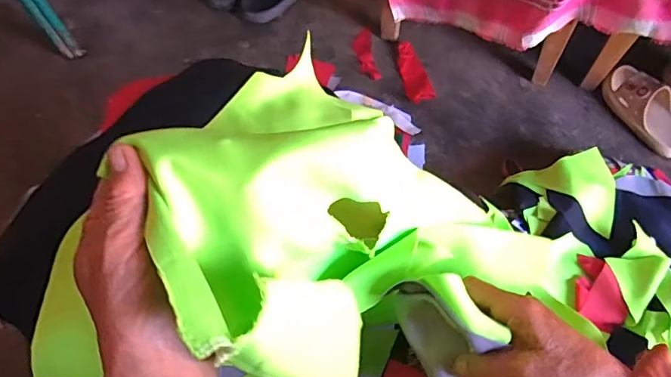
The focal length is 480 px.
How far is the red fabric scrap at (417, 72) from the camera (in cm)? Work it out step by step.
Edges: (401, 41), (423, 101)
Physical span ≈ 13.9 cm
Span in the image = √((423 − 401)² + (101 − 41)²) = 64 px
Distance = focal length × physical span ÷ span in the image = 480 × 13.9 ÷ 64 = 104.2 cm
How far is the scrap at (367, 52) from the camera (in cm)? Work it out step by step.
Edges: (362, 29), (374, 80)
Physical span ≈ 11.5 cm
Span in the image = √((374 − 362)² + (80 − 29)²) = 52 px
Distance = focal length × physical span ÷ span in the image = 480 × 11.5 ÷ 52 = 106.2 cm
